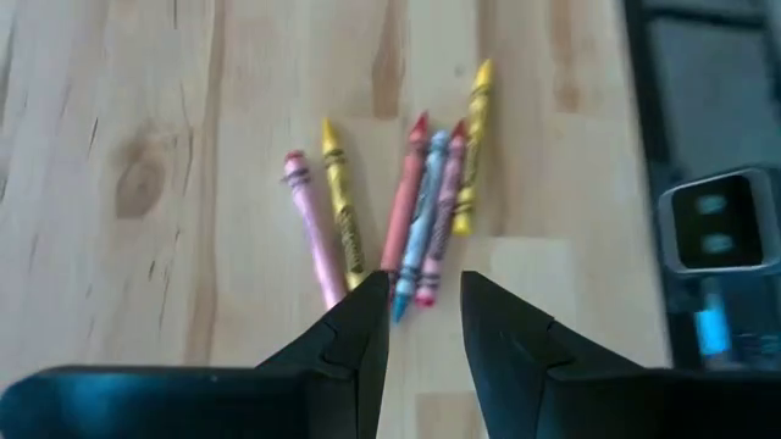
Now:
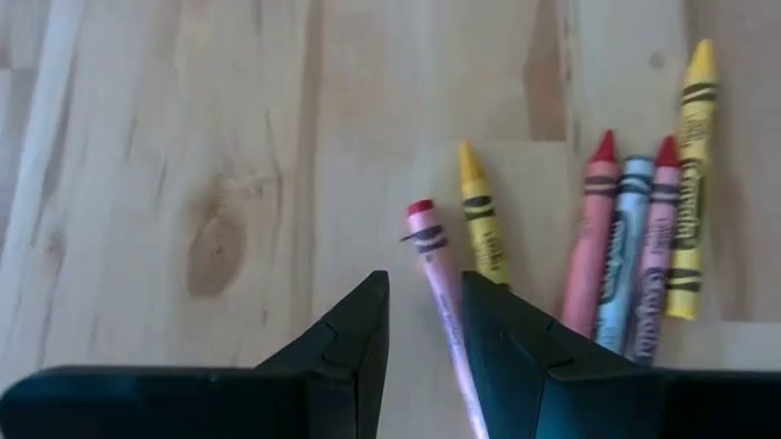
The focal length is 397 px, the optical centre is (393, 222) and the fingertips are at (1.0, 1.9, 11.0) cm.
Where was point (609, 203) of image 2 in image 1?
[420, 159]
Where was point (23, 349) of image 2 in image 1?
out of view
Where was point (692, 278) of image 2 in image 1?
[469, 205]
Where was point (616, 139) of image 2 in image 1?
[429, 119]
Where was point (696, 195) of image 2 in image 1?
[474, 155]
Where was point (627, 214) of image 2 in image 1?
[431, 165]
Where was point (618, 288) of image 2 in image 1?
[421, 212]
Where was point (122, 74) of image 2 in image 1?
[58, 51]
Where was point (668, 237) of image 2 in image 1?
[455, 179]
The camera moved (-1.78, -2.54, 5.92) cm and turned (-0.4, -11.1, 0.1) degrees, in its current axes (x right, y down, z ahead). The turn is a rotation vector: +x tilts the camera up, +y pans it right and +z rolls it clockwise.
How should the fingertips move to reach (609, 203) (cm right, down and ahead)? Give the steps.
In image 1: (420, 159)
Lens distortion: small
With the camera's turn undone = (420, 159) rotated by (0.4, 11.1, -0.1) degrees = (499, 154)
Parallax in x = 499 − 609 = -110 px
Pixels from centre = 499 − 393 = 106 px
Depth = (focal length × move right − pixels from centre × move ahead) ÷ parallax = (397 × (-1.78) − 106 × 5.92) ÷ (-110) = (-706.66 − 627.52) ÷ (-110) = -1334.18 ÷ (-110) = 12.1 cm
Right of the camera = (x − centre x) × depth ÷ focal length = (609 − 393) × 12.1 ÷ 397 = 6.6 cm
Down from the camera = (y − centre y) × depth ÷ focal length = (203 − 222) × 12.1 ÷ 397 = -0.6 cm
From the fingertips = (right, down, depth) − fingertips = (6.6, -0.6, 12.1) − (1.0, 1.9, 11.0) = (5.6, -2.5, 1.1) cm
Is that point where the fingertips would close? no
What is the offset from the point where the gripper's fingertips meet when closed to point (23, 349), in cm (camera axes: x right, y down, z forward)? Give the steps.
In image 1: out of view, so can't triangulate
Estimated depth ≈ 11.5 cm
Right of the camera ≈ -10.9 cm
Down from the camera ≈ 3.7 cm
From the fingertips = (right, down, depth) − fingertips = (-10.9, 3.7, 11.5) − (1.0, 1.9, 11.0) = (-11.9, 1.8, 0.5) cm
Is that point where the fingertips would close? no
